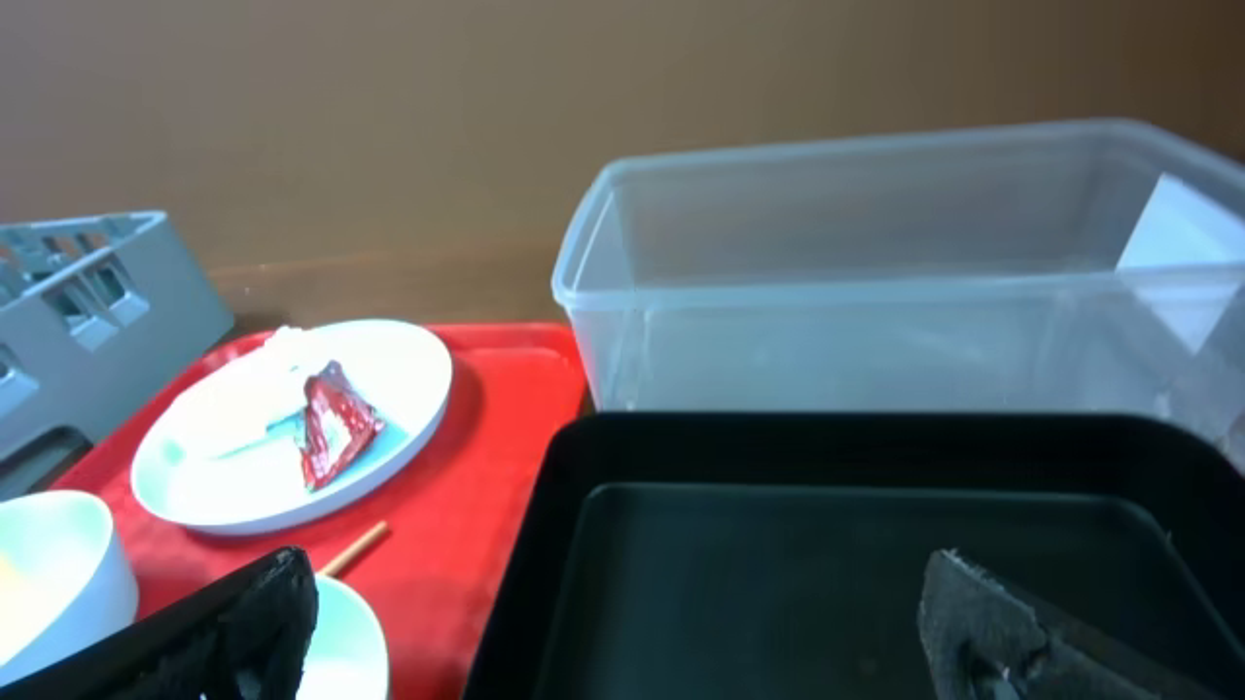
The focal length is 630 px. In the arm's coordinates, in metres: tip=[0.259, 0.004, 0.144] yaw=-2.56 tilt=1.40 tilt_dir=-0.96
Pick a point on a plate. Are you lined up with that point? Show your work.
Plate: at (236, 494)
Where the gripper would land, going straight down: below the picture
Error right in the picture ≈ -0.232 m
Error up in the picture ≈ 0.178 m
Picture right, in the arm's axes = (cos(yaw), sin(yaw)) = (cos(-2.56), sin(-2.56)) = (-0.836, -0.549)
Picture up, in the arm's axes = (-sin(yaw), cos(yaw)) = (0.549, -0.836)
Move = error right · picture right + error up · picture up = -0.232 · (-0.836, -0.549) + 0.178 · (0.549, -0.836) = (0.292, -0.021) m
New position = tip + move = (0.259, 0.004) + (0.292, -0.021) = (0.551, -0.017) m
Length of the move = √(0.292² + (-0.021)²) = 0.293 m
Lined up (within 0.02 m)? 0.293 ≥ 0.02, so no
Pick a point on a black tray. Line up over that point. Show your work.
Black tray: at (732, 535)
Where the gripper would land, going straight down: below the picture
Error right in the picture ≈ 0.031 m
Error up in the picture ≈ 0.129 m
Picture right, in the arm's axes = (cos(yaw), sin(yaw)) = (cos(-2.56), sin(-2.56)) = (-0.836, -0.549)
Picture up, in the arm's axes = (-sin(yaw), cos(yaw)) = (0.549, -0.836)
Move = error right · picture right + error up · picture up = 0.031 · (-0.836, -0.549) + 0.129 · (0.549, -0.836) = (0.045, -0.125) m
New position = tip + move = (0.259, 0.004) + (0.045, -0.125) = (0.304, -0.121) m
Length of the move = √(0.045² + (-0.125)²) = 0.133 m
Lined up before moving (within 0.02 m)? 0.133 ≥ 0.02, so no
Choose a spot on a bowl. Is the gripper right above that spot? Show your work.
Bowl: at (92, 592)
Where the gripper would land, going straight down: below the picture
Error right in the picture ≈ -0.233 m
Error up in the picture ≈ 0.093 m
Picture right, in the arm's axes = (cos(yaw), sin(yaw)) = (cos(-2.56), sin(-2.56)) = (-0.836, -0.549)
Picture up, in the arm's axes = (-sin(yaw), cos(yaw)) = (0.549, -0.836)
Move = error right · picture right + error up · picture up = -0.233 · (-0.836, -0.549) + 0.093 · (0.549, -0.836) = (0.246, 0.050) m
New position = tip + move = (0.259, 0.004) + (0.246, 0.050) = (0.505, 0.054) m
Length of the move = √(0.246² + 0.050²) = 0.251 m
Lined up (within 0.02 m)? 0.251 ≥ 0.02, so no
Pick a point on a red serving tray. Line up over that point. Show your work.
Red serving tray: at (452, 504)
Where the gripper would land, going straight down: below the picture
Error right in the picture ≈ -0.107 m
Error up in the picture ≈ 0.161 m
Picture right, in the arm's axes = (cos(yaw), sin(yaw)) = (cos(-2.56), sin(-2.56)) = (-0.836, -0.549)
Picture up, in the arm's axes = (-sin(yaw), cos(yaw)) = (0.549, -0.836)
Move = error right · picture right + error up · picture up = -0.107 · (-0.836, -0.549) + 0.161 · (0.549, -0.836) = (0.178, -0.076) m
New position = tip + move = (0.259, 0.004) + (0.178, -0.076) = (0.437, -0.072) m
Length of the move = √(0.178² + (-0.076)²) = 0.194 m
Lined up before moving (within 0.02 m)? 0.194 ≥ 0.02, so no
